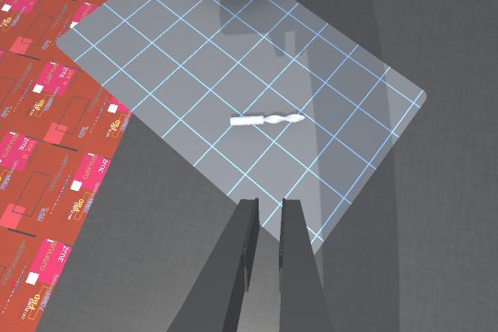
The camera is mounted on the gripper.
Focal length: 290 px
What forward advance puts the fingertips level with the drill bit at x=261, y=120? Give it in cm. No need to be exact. 21 centimeters ahead.
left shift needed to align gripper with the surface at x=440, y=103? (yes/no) no
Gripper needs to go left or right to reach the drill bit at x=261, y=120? The drill bit at x=261, y=120? left.
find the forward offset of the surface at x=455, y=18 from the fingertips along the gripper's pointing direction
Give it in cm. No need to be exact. Approximately 33 centimeters.
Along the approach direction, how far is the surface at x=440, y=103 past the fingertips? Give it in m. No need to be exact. Roughly 0.26 meters.
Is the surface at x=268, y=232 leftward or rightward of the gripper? The answer is left.
